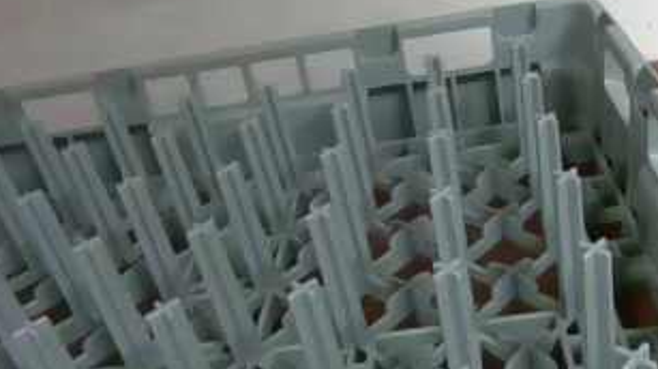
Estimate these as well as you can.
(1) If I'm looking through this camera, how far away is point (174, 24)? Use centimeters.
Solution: 63.0
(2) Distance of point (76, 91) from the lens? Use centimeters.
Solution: 52.8
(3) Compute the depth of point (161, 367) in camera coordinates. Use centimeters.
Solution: 36.0
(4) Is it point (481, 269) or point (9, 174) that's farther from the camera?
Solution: point (9, 174)
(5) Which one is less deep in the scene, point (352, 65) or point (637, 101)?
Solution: point (637, 101)
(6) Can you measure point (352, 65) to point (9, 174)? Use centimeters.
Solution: 27.3
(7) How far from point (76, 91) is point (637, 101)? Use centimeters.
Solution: 38.7
